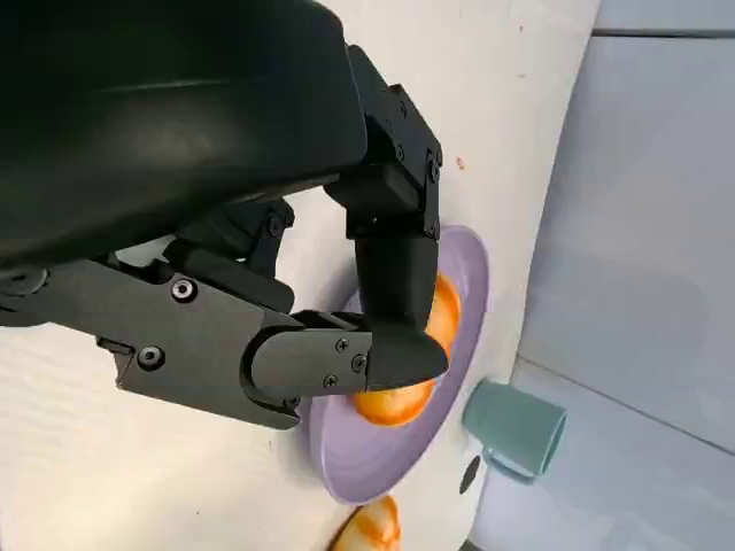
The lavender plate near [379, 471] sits 0.334 metres from the camera.
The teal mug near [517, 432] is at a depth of 0.479 metres.
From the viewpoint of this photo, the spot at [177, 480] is 0.195 metres away.
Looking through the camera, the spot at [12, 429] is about 0.134 metres away.
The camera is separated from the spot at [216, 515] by 0.224 metres.
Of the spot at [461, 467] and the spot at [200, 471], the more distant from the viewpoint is the spot at [461, 467].
